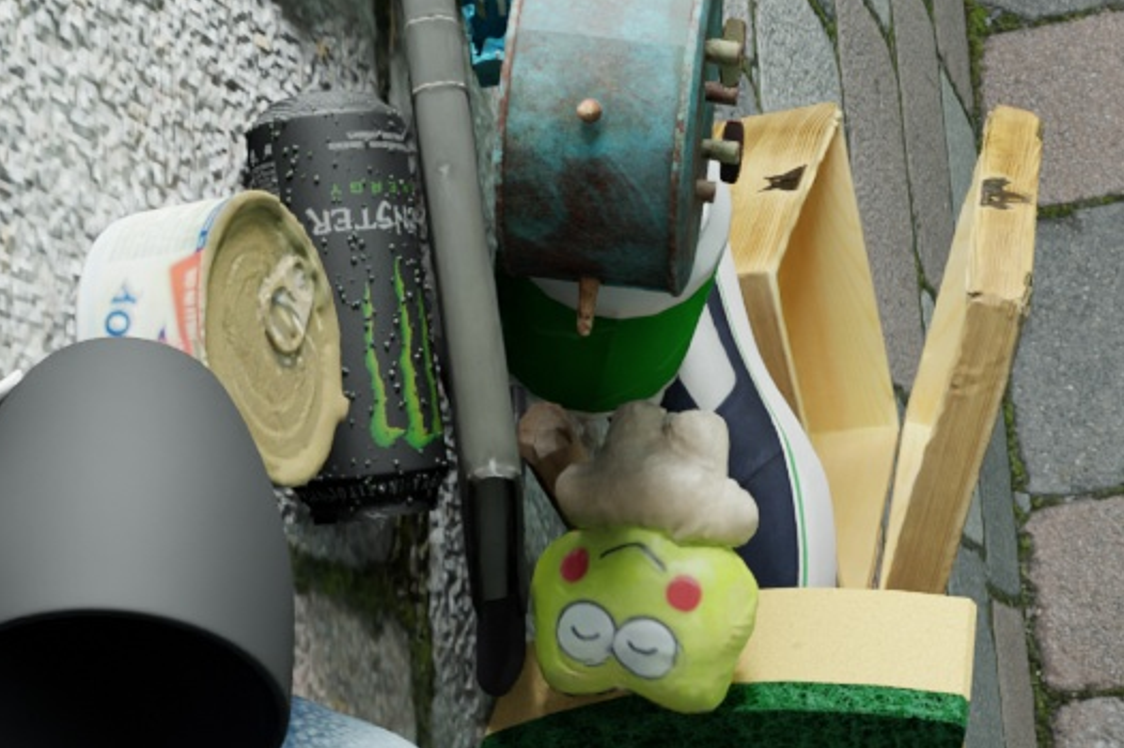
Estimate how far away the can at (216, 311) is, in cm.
57.0
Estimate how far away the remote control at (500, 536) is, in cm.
78.1
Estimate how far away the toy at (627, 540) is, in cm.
73.3
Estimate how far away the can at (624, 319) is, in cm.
79.0
